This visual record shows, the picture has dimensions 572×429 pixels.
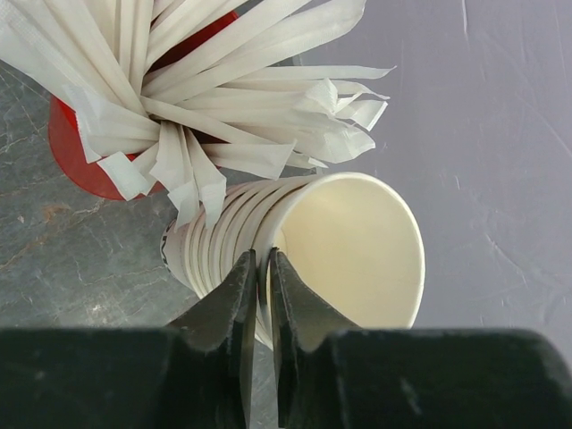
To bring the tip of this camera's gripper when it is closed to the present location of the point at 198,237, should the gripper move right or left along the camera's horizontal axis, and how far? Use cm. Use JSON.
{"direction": "left", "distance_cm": 4.1}

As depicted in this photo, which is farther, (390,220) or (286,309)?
(390,220)

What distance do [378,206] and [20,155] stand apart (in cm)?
26.3

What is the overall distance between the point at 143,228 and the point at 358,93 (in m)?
0.23

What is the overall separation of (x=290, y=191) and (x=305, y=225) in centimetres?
5.9

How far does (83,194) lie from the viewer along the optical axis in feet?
0.98

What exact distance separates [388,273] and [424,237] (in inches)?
8.20

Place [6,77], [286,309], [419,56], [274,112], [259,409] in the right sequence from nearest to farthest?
[286,309] < [274,112] < [6,77] < [419,56] < [259,409]

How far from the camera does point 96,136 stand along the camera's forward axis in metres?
0.11

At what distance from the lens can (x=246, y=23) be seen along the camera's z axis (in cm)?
20.0

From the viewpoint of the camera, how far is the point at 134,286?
0.32m

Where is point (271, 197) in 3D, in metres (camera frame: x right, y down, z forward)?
(-0.007, -0.008, 0.171)

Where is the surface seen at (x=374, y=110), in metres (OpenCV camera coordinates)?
(0.036, -0.042, 0.160)

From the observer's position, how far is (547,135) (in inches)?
11.03

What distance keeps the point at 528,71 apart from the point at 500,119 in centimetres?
3.7

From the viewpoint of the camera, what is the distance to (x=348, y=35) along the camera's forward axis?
39.6 centimetres

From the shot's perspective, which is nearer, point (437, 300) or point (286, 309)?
point (286, 309)

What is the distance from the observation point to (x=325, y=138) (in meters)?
0.15

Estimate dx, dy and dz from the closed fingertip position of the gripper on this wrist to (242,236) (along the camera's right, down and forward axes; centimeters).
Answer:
(-1.1, -0.7, 2.3)

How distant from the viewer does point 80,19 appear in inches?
5.30

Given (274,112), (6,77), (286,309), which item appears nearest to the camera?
(286,309)

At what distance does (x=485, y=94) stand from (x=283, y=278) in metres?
0.27

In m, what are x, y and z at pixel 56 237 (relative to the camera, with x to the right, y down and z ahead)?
(-0.177, 0.018, 0.288)

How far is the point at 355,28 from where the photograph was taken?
1.273 ft

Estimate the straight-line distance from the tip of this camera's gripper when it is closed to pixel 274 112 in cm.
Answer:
6.4

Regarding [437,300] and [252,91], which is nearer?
[252,91]

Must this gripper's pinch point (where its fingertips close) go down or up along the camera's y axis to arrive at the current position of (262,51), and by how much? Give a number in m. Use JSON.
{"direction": "up", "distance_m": 0.103}
